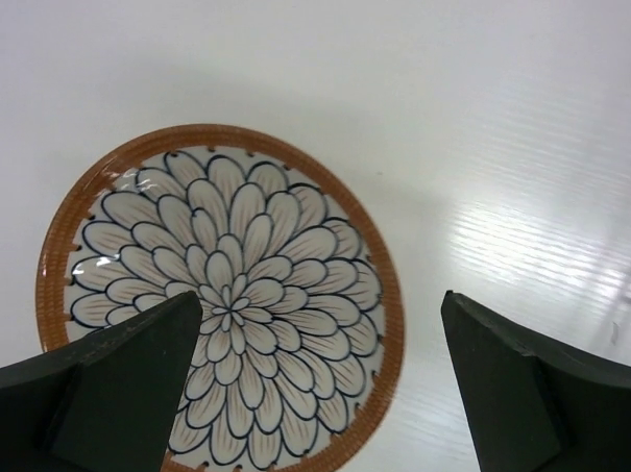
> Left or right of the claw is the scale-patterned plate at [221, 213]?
left
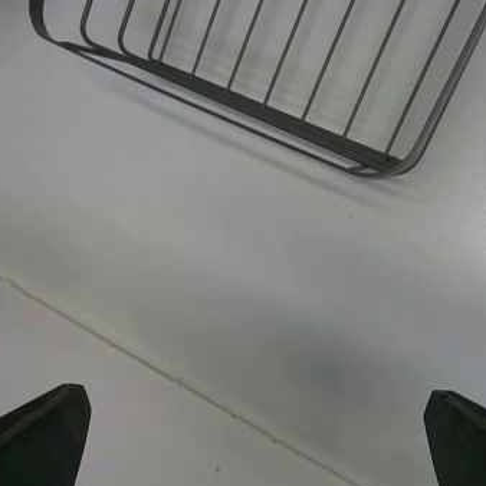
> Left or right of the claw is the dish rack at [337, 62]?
right
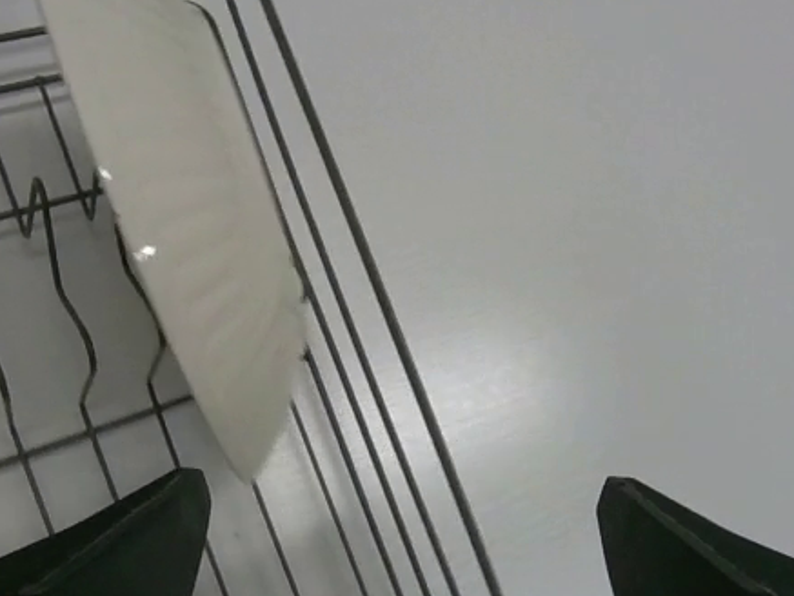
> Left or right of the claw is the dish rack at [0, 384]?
left
